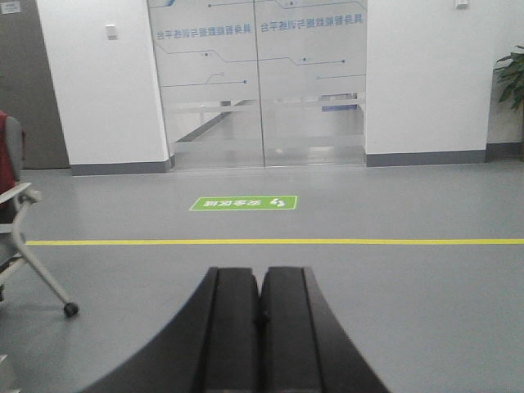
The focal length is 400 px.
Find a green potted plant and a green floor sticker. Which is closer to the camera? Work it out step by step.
Green potted plant: pixel (512, 73), depth ≈ 309.2 cm
Green floor sticker: pixel (268, 202), depth ≈ 275.6 cm
Depths: 275.6 < 309.2
Closer: green floor sticker
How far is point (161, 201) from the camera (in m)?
2.927
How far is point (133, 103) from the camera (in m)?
3.462
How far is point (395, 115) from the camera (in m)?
3.300
